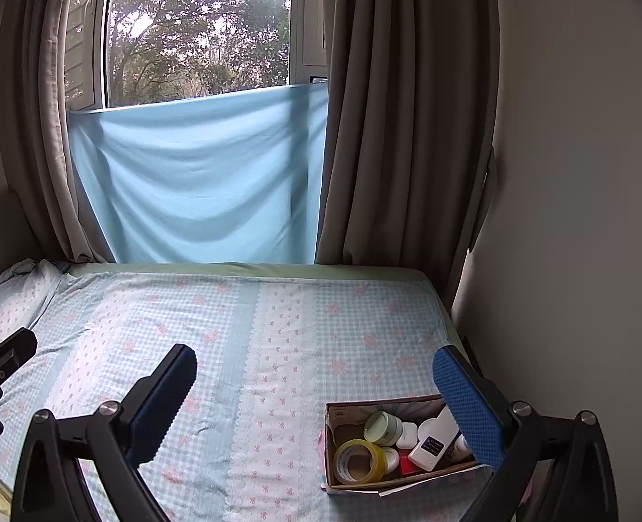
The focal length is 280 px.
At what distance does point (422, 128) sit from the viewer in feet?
2.54

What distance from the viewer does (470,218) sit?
850 millimetres

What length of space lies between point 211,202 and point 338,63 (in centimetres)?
74.2

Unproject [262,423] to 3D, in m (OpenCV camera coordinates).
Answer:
(-0.125, 0.353, 0.529)

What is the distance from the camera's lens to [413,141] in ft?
2.67

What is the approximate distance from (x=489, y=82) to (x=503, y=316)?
2.394ft

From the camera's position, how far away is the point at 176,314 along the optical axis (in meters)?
0.77

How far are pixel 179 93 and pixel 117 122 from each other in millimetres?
315

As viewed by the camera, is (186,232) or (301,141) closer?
(301,141)

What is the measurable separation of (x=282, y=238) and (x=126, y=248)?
2.708 feet

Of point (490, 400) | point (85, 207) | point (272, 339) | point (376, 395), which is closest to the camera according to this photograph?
point (490, 400)

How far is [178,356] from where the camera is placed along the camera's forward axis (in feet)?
0.31

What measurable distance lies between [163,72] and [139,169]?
17.17 inches

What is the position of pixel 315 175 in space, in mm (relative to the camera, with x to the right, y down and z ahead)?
(-20, -334, 1067)

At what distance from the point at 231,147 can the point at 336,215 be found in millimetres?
489

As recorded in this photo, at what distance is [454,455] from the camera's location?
1.332 ft

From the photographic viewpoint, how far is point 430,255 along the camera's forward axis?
3.359 ft

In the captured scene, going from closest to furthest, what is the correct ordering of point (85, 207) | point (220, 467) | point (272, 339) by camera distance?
point (220, 467) → point (272, 339) → point (85, 207)

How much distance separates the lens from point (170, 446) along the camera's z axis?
1.466 feet

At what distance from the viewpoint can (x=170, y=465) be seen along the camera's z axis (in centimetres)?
40.7

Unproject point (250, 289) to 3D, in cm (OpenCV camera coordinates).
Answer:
(-22.6, 9.1, 88.1)

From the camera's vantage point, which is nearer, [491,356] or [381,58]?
[381,58]

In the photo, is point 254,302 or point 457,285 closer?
point 254,302
